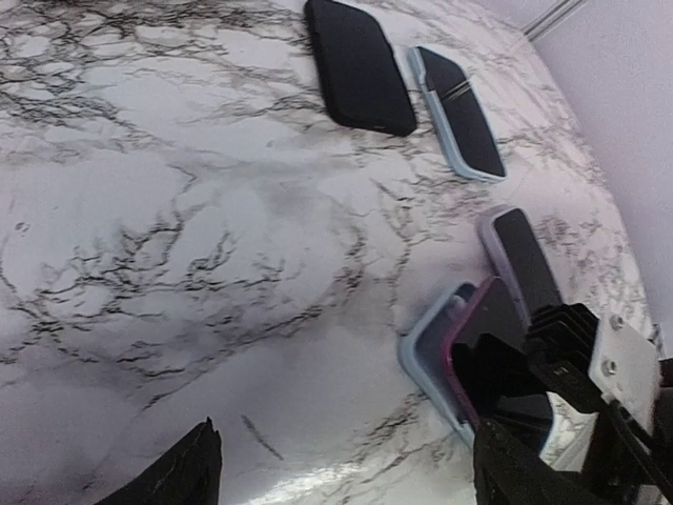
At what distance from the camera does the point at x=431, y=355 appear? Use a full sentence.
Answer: The z-distance from the camera to the point at x=431, y=355 is 20.0 centimetres.
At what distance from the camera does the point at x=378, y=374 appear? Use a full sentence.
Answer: The z-distance from the camera to the point at x=378, y=374 is 18.7 centimetres.
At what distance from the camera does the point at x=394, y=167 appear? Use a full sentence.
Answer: The z-distance from the camera to the point at x=394, y=167 is 24.4 centimetres.
